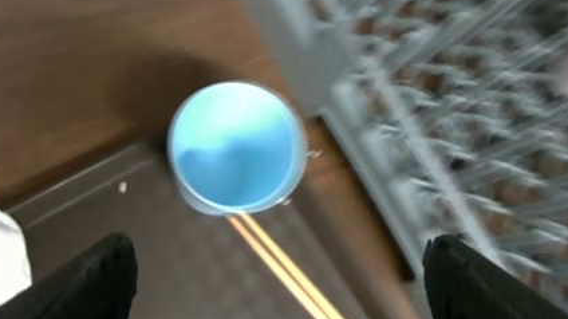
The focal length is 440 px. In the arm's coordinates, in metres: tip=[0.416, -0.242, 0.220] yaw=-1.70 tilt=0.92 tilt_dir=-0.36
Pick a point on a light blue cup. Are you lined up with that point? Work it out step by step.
Light blue cup: at (237, 144)
Where the gripper would land if lowered vertically: (185, 287)
Error right in the picture ≈ 0.023 m
Error up in the picture ≈ 0.091 m
Picture right, in the arm's axes = (cos(yaw), sin(yaw)) = (cos(-1.70), sin(-1.70)) = (-0.129, -0.992)
Picture up, in the arm's axes = (-sin(yaw), cos(yaw)) = (0.992, -0.129)
Move = error right × picture right + error up × picture up = 0.023 × (-0.129, -0.992) + 0.091 × (0.992, -0.129) = (0.087, -0.035) m
Target = tip + move = (0.416, -0.242) + (0.087, -0.035) = (0.503, -0.277) m
Distance to move = √(0.087² + (-0.035)²) = 0.094 m
Lined up (within 0.02 m)? 0.094 ≥ 0.02, so no
